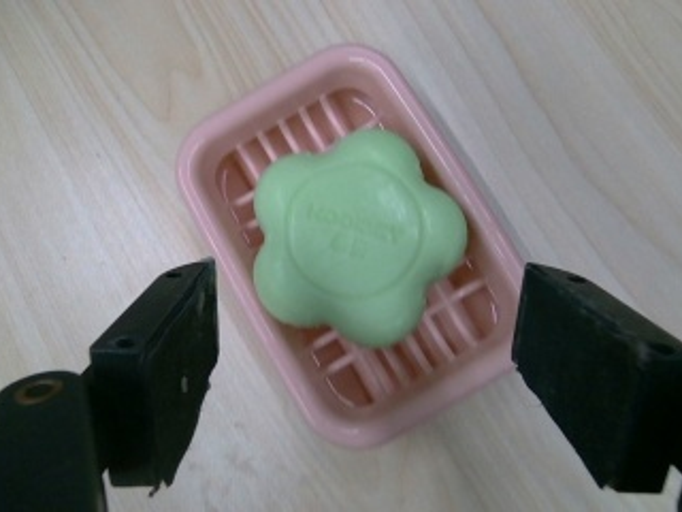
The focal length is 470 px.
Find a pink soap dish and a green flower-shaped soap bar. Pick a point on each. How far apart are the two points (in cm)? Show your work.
Pink soap dish: at (367, 391), depth ≈ 15.7 cm
Green flower-shaped soap bar: at (363, 229), depth ≈ 13.0 cm
Gap across the image ≈ 5.3 cm
Depth gap = 15.7 − 13.0 = 2.7 cm
Total distance = √(gap across the image² + depth gap²) = √(5.3² + 2.7²) = 5.9 cm
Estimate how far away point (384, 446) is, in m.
0.17
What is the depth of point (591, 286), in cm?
8.4
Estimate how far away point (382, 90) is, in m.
0.16
